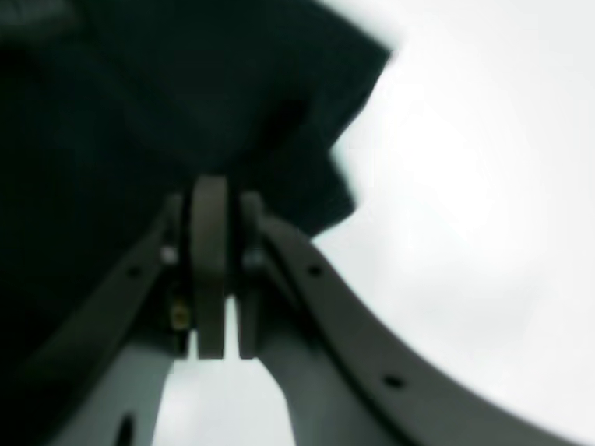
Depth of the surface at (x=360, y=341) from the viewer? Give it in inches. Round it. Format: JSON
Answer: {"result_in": 3}
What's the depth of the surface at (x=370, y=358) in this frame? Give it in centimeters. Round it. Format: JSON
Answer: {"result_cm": 6}
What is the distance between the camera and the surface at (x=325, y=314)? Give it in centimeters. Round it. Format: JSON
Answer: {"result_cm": 7}
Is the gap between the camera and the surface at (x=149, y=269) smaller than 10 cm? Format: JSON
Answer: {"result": true}
